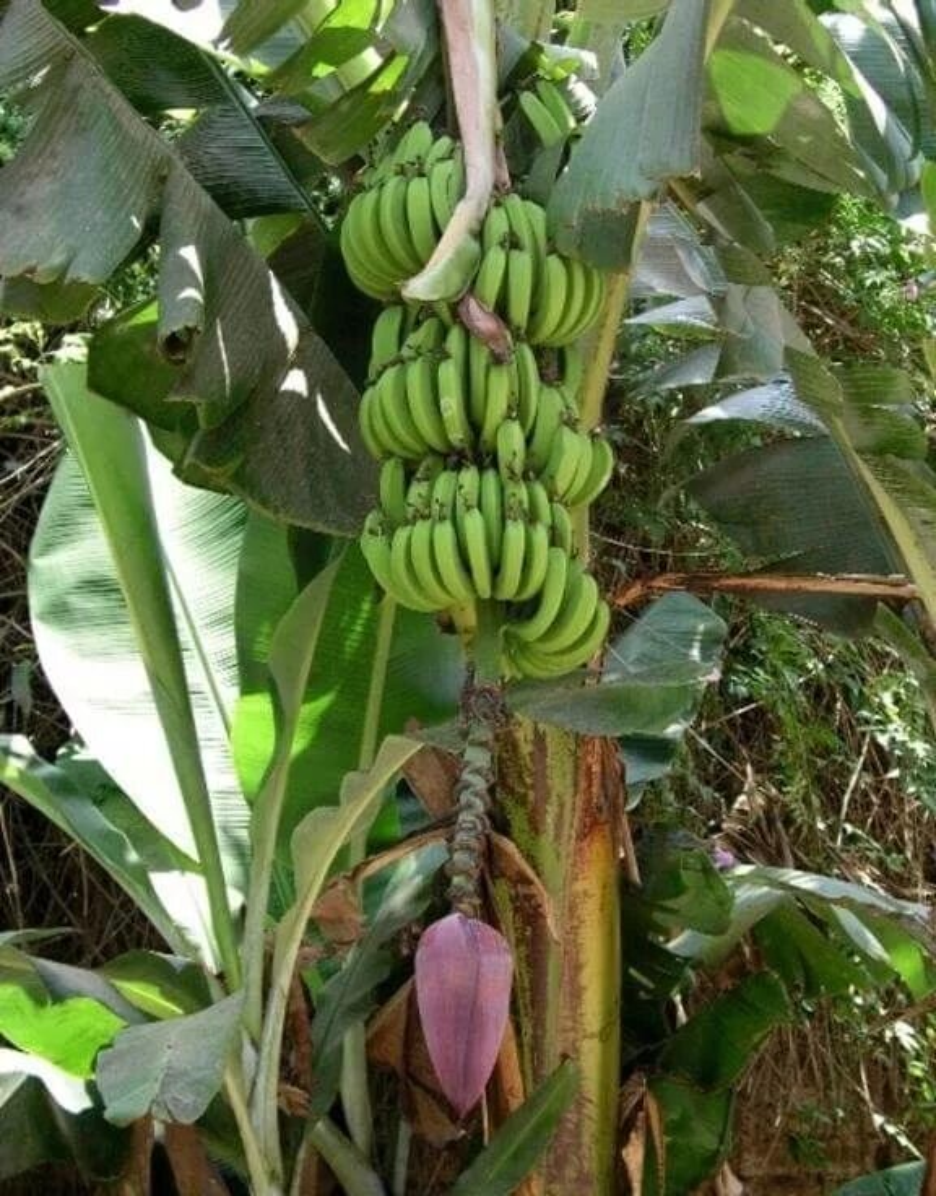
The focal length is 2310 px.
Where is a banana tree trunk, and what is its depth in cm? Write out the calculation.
Pixel: (567, 935)
Edges: (548, 727), (584, 1191)
Size in the image = sqrt((584 - 548)^2 + (1191 - 727)^2) = 465 px
Real size ≈ 62.3 cm
Distance from the camera = focal length * real size / size in the image = 2310 * 62.3 / 465 = 309.5 cm
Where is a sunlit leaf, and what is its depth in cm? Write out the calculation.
Pixel: (142, 619)
Edges: (78, 366), (234, 883)
Size in the image = sqrt((234 - 78)^2 + (883 - 366)^2) = 540 px
Real size ≈ 81.3 cm
Distance from the camera = focal length * real size / size in the image = 2310 * 81.3 / 540 = 347.8 cm
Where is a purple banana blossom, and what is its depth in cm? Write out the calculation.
Pixel: (463, 1003)
Edges: (462, 914), (463, 1115)
Size in the image = sqrt((463 - 462)^2 + (1115 - 914)^2) = 201 px
Real size ≈ 22.3 cm
Distance from the camera = focal length * real size / size in the image = 2310 * 22.3 / 201 = 256.3 cm
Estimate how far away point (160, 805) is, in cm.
340.9
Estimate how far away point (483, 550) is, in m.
2.594
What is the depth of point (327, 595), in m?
3.251
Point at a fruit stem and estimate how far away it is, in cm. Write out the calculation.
Pixel: (475, 762)
Edges: (465, 915), (491, 603)
Size in the image = sqrt((491 - 465)^2 + (915 - 603)^2) = 313 px
Real size ≈ 35.6 cm
Distance from the camera = focal length * real size / size in the image = 2310 * 35.6 / 313 = 262.7 cm
